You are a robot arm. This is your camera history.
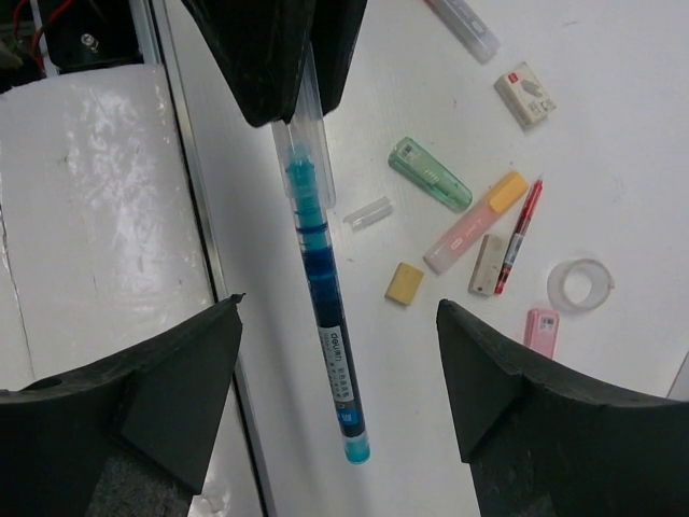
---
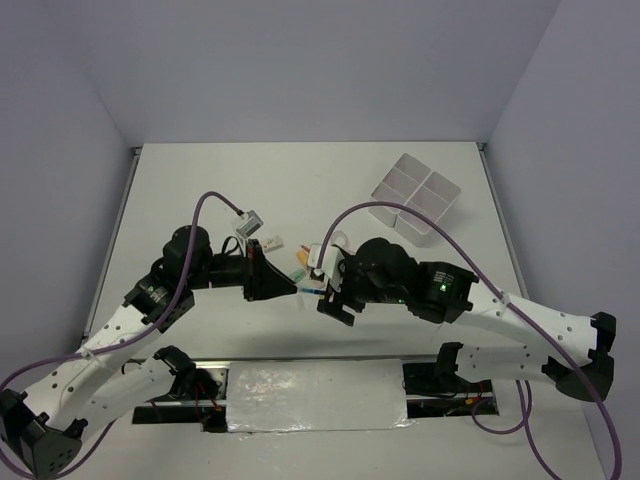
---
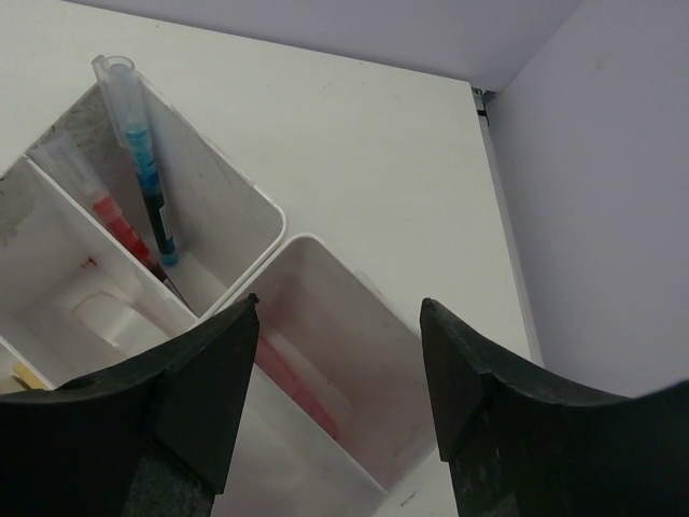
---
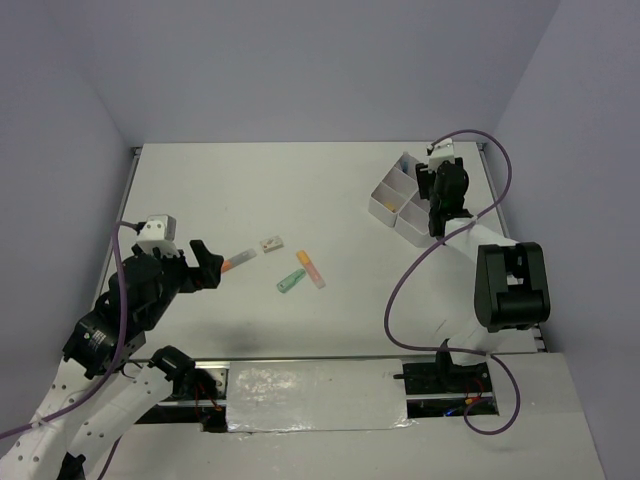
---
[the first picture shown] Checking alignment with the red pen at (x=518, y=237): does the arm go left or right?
right
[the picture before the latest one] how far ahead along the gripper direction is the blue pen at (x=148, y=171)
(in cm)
8 cm
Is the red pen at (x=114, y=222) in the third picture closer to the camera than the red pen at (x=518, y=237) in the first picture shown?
yep
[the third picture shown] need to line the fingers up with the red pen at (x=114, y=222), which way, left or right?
left
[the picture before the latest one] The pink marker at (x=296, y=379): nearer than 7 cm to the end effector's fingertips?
nope
